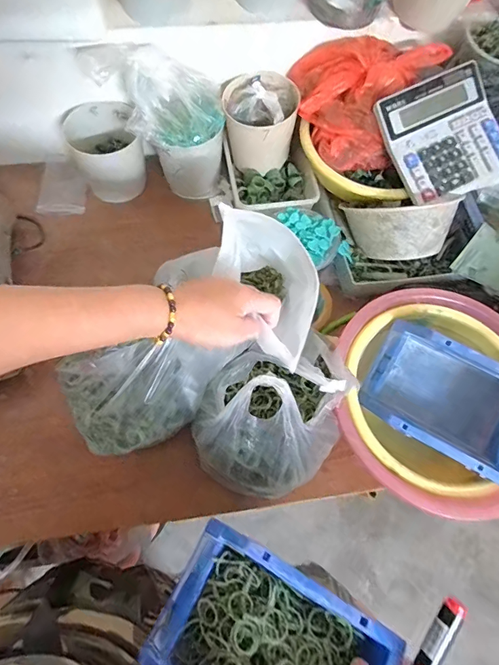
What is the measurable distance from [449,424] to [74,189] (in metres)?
0.676

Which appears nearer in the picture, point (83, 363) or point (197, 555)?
point (197, 555)

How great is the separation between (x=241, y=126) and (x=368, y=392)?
42.5 cm

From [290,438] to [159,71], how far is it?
49.9 centimetres

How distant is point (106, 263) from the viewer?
2.100 feet

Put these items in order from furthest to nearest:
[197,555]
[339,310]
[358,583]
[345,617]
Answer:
[358,583] → [339,310] → [197,555] → [345,617]

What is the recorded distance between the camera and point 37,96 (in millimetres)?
570

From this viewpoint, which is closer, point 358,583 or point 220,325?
point 220,325

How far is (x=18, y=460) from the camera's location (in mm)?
514

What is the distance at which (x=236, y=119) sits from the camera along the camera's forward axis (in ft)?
1.901

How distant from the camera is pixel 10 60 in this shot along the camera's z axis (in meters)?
0.500

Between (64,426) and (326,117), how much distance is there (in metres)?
0.562

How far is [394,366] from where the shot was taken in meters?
0.563

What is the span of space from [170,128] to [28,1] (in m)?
0.214

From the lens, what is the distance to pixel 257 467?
45.7 centimetres

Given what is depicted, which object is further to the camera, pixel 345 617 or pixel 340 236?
pixel 340 236

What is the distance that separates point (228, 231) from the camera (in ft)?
1.463

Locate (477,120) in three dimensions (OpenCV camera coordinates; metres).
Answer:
(0.321, -0.300, 0.556)

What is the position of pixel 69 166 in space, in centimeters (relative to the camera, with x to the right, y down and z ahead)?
(-31.7, -29.3, 66.9)

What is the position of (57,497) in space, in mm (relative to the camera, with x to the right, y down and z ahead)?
(-239, 201, 509)

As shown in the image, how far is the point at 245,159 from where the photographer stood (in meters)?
0.632

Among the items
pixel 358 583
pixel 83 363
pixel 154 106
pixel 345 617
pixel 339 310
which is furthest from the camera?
pixel 358 583

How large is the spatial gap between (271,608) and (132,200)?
588 mm
